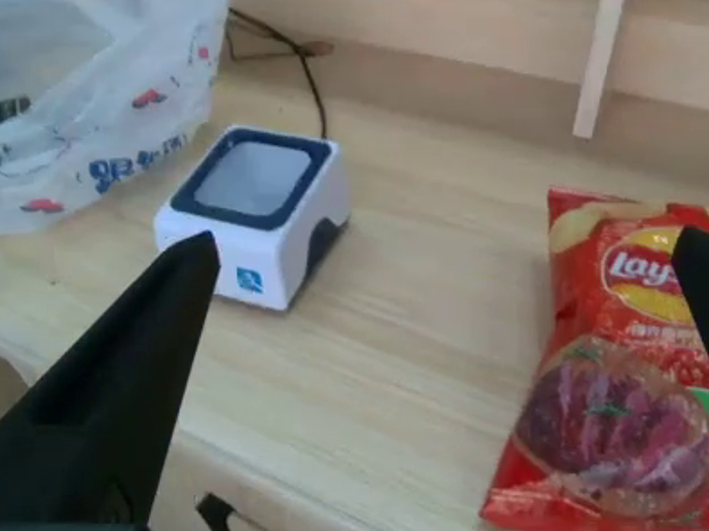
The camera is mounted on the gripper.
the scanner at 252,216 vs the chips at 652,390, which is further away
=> the scanner
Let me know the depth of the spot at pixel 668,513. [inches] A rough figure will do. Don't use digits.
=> nine inches
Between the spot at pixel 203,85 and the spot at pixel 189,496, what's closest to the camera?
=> the spot at pixel 189,496
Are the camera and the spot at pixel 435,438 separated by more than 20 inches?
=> no
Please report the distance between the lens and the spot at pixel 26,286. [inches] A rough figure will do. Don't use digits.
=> seventeen inches
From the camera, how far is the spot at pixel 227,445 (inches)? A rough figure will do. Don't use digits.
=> thirteen inches
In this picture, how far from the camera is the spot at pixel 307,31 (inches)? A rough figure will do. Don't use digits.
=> twenty-eight inches
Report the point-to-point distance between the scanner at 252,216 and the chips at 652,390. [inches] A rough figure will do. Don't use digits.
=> ten inches
